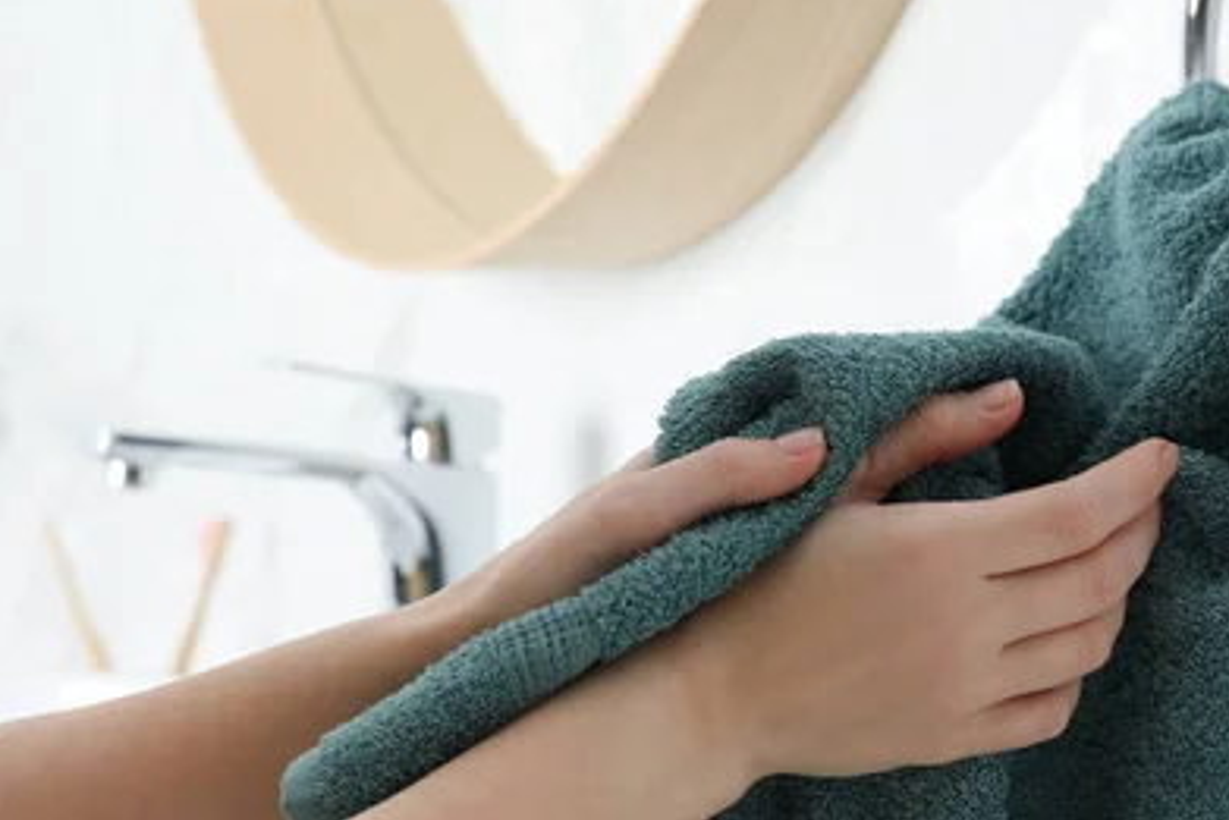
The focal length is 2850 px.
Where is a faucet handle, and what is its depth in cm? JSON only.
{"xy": [422, 413], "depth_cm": 115.9}
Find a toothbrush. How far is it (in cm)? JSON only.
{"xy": [205, 589], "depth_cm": 135.0}
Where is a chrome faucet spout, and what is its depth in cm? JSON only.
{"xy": [297, 463], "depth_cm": 116.8}
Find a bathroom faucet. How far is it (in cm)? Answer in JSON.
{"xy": [385, 488], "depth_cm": 117.9}
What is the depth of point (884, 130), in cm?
96.2
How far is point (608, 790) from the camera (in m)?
0.721
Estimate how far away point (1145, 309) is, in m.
0.783
